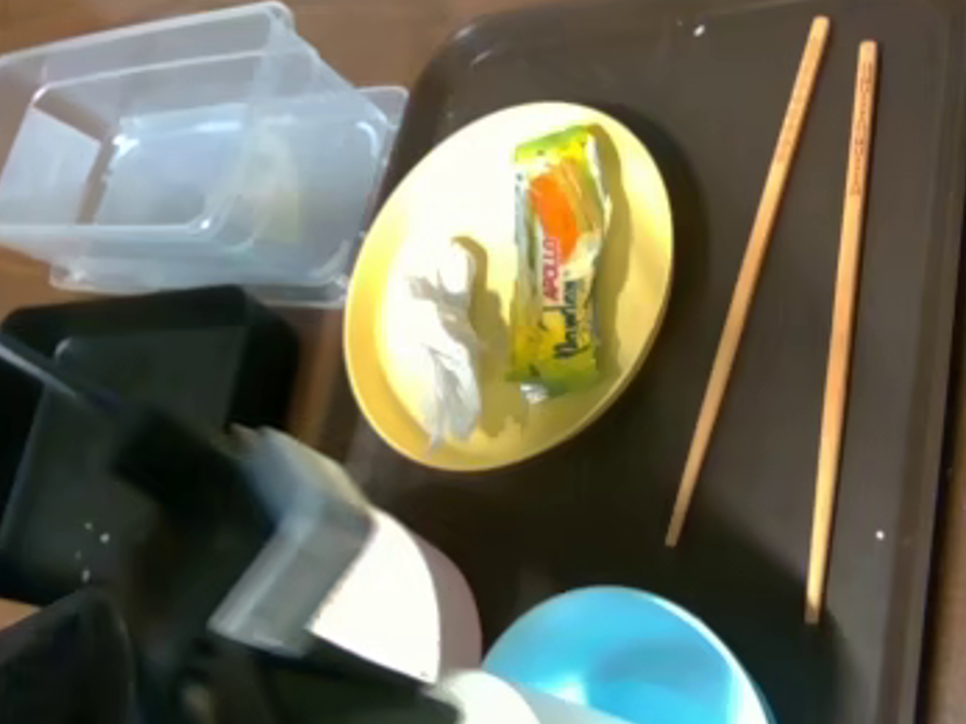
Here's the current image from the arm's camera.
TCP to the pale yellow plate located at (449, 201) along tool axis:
15 inches
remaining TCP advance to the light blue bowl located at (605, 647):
7 inches
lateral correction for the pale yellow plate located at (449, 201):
left
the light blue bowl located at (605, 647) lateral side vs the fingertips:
right
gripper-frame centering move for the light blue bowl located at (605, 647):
1 inch to the right; 7 inches down
